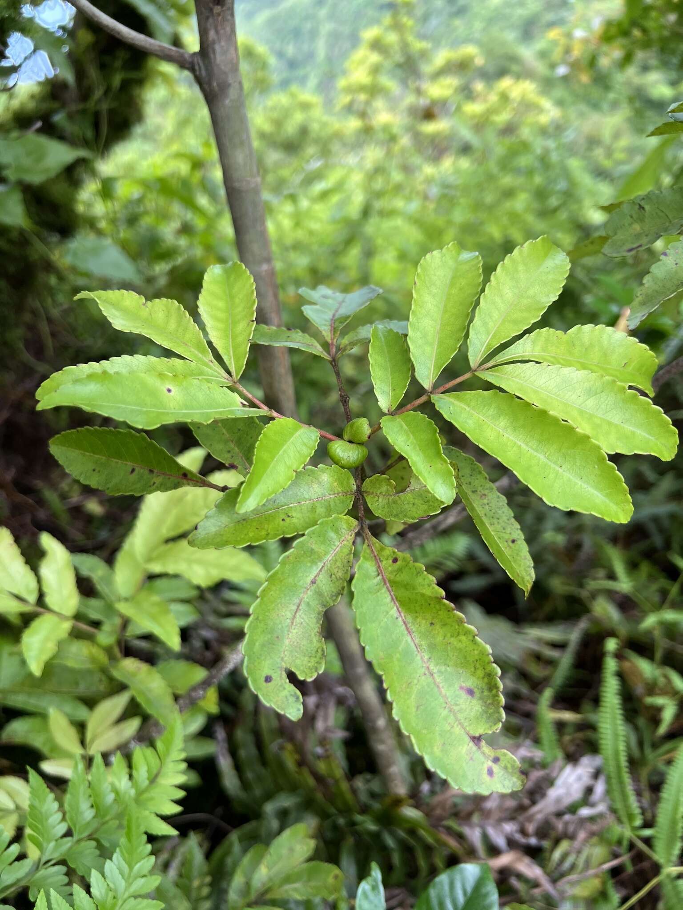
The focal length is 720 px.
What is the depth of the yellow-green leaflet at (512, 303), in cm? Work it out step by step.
Endpoints: (564, 252), (469, 361)
Physical size ≈ 3.6 cm
Apparent size = sqrt((564 - 469)^2 + (361 - 252)^2) = 145 px
Distance from the camera = focal length * physical size / apparent size = 720 * 3.6 / 145 = 17.9 cm
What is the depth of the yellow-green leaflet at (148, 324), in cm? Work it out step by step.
Endpoints: (76, 296), (218, 363)
Physical size ≈ 3.9 cm
Apparent size = sqrt((218 - 76)^2 + (363 - 296)^2) = 157 px
Distance from the camera = focal length * physical size / apparent size = 720 * 3.9 / 157 = 17.9 cm
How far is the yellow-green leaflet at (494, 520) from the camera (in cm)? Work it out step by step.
Endpoints: (447, 446), (528, 593)
Physical size ≈ 4.2 cm
Apparent size = sqrt((528 - 447)^2 + (593 - 446)^2) = 168 px
Distance from the camera = focal length * physical size / apparent size = 720 * 4.2 / 168 = 18.0 cm
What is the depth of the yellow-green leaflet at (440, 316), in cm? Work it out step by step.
Endpoints: (474, 252), (426, 390)
Physical size ≈ 3.6 cm
Apparent size = sqrt((474 - 426)^2 + (390 - 252)^2) = 146 px
Distance from the camera = focal length * physical size / apparent size = 720 * 3.6 / 146 = 17.8 cm
